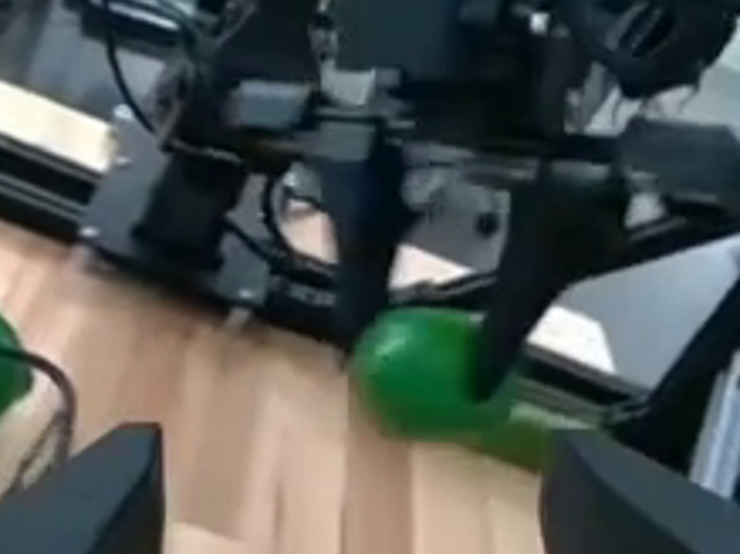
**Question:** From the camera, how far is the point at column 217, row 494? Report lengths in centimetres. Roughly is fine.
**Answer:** 57 centimetres.

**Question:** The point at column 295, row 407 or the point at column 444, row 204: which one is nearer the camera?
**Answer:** The point at column 444, row 204.

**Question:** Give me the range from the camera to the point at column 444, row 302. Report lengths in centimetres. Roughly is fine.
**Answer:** 72 centimetres.

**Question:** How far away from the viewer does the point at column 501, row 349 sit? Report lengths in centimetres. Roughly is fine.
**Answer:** 43 centimetres.

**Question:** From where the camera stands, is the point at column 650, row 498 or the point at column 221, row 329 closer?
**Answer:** The point at column 650, row 498.

